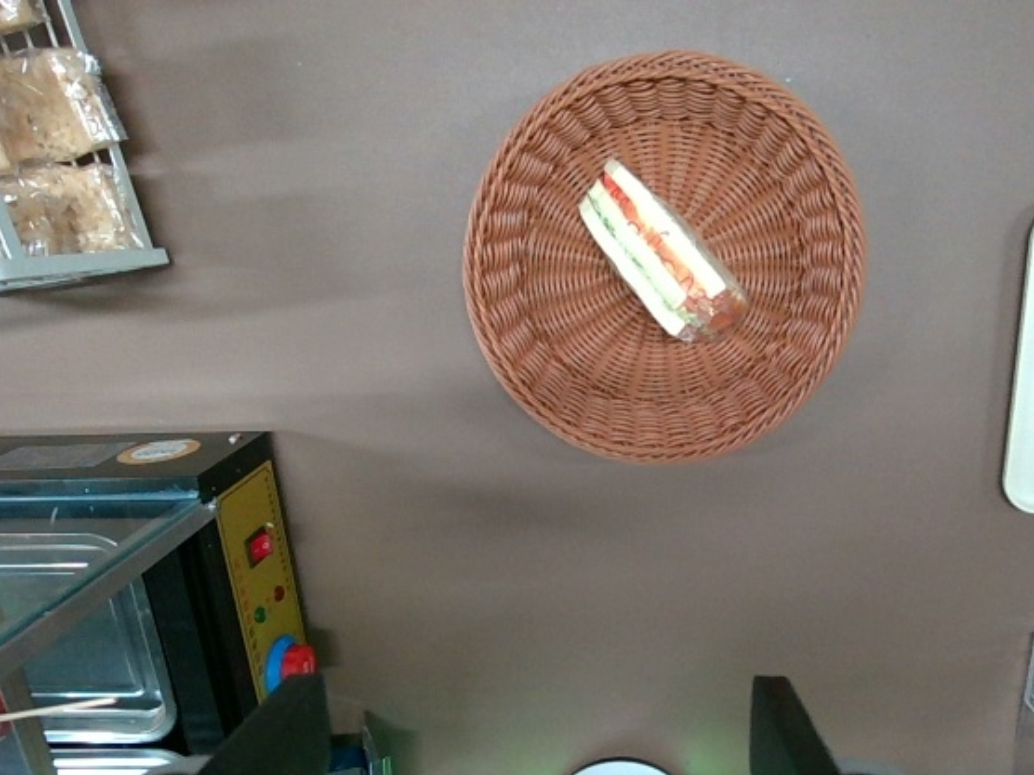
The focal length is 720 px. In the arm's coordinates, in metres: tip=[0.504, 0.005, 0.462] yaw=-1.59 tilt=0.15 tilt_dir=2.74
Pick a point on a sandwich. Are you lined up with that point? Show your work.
Sandwich: pixel (662, 249)
Spot straight below the gripper: (609, 355)
Offset right in the picture ≈ 0.039 m
Offset up in the picture ≈ 0.086 m
Picture right, in the arm's axes = (cos(yaw), sin(yaw)) = (cos(-1.59), sin(-1.59)) = (-0.019, -1.000)
Picture up, in the arm's axes = (-sin(yaw), cos(yaw)) = (1.000, -0.019)
Move = offset right × picture right + offset up × picture up = 0.039 × (-0.019, -1.000) + 0.086 × (1.000, -0.019) = (0.085, -0.041) m
Goal = tip + move = (0.504, 0.005) + (0.085, -0.041) = (0.589, -0.036) m
Distance to move = √(0.085² + (-0.041)²) = 0.094 m
Lined up (within 0.02 m)? 0.094 ≥ 0.02, so no
